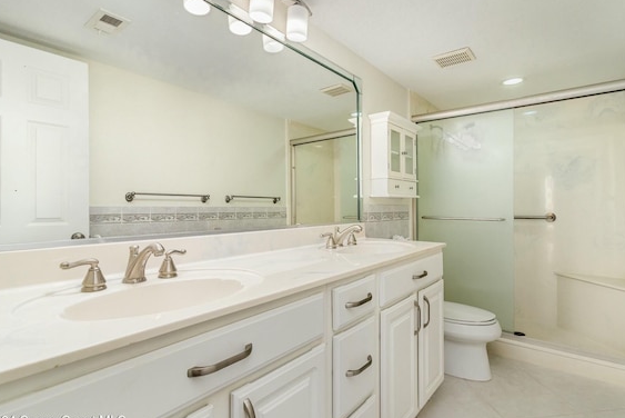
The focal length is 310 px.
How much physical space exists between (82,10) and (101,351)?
3.23ft

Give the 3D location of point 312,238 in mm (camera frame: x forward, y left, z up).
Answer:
(1679, -5, -157)

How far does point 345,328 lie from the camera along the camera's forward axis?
1.03 m

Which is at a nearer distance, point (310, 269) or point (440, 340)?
point (310, 269)

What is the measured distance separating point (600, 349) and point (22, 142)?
10.9 ft

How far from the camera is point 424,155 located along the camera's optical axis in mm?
2703

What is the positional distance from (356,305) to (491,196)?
190 centimetres

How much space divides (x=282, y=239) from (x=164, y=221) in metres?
0.54

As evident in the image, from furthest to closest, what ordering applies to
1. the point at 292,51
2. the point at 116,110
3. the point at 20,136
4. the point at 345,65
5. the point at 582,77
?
the point at 582,77, the point at 345,65, the point at 292,51, the point at 116,110, the point at 20,136

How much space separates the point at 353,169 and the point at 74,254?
1.51 m

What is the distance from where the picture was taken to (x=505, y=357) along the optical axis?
2164mm

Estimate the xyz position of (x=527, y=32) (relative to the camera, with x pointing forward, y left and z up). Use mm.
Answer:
(1763, -1277, 1042)

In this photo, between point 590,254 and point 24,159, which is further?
point 590,254

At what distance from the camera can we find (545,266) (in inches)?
109

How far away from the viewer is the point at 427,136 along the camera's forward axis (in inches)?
105

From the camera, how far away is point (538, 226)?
2.83 m

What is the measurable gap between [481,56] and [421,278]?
63.1 inches

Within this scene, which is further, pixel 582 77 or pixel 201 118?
pixel 582 77

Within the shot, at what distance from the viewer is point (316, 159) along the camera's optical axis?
1814mm

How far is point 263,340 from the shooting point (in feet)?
2.44

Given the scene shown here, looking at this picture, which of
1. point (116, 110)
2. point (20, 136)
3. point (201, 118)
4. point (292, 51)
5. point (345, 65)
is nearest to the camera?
point (20, 136)

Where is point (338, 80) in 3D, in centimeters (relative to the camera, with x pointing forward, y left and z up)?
(191, -16, 79)

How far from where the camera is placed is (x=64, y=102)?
0.94m
